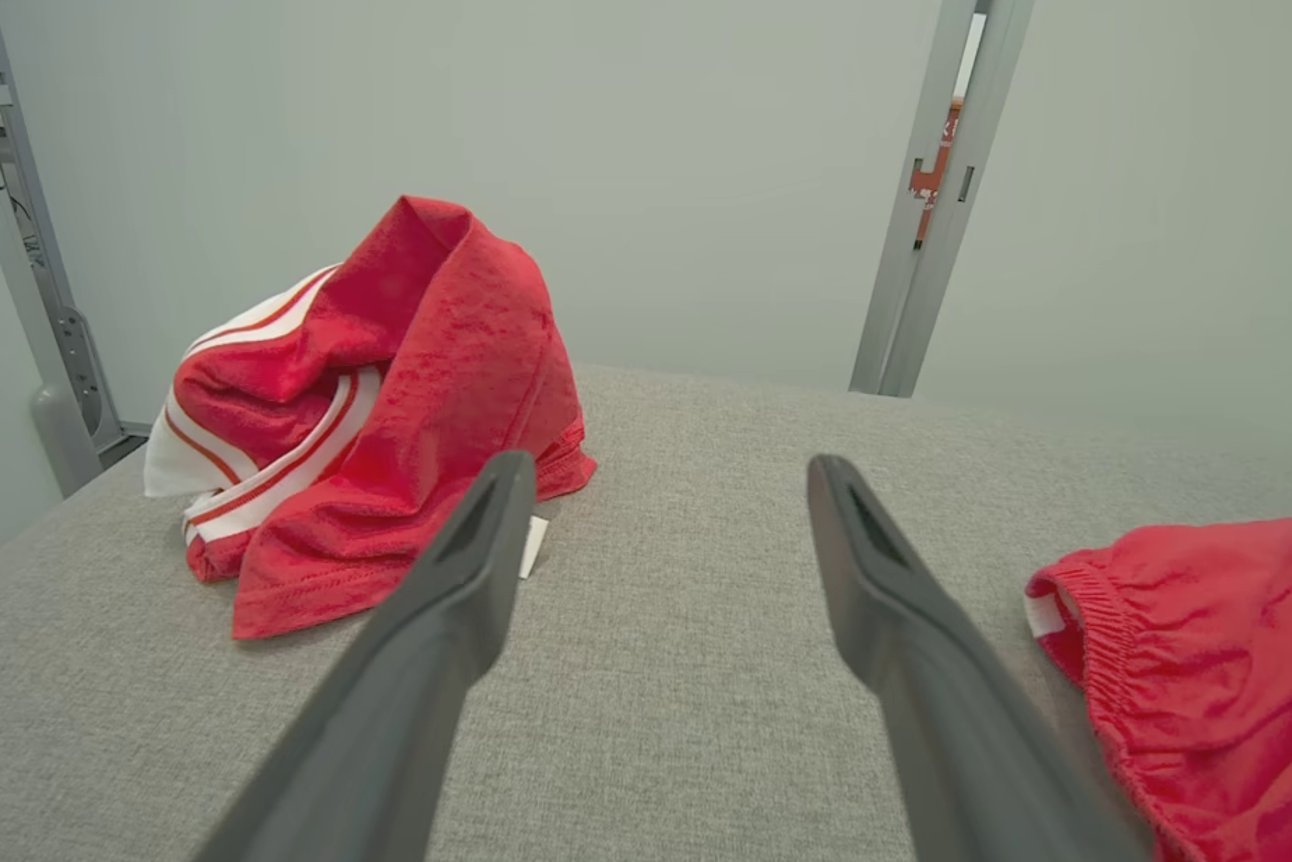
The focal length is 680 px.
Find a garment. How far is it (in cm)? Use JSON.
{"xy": [347, 403], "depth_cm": 28.6}
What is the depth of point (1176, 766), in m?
0.207
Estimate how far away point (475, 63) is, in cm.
67.0
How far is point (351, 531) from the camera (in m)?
0.262
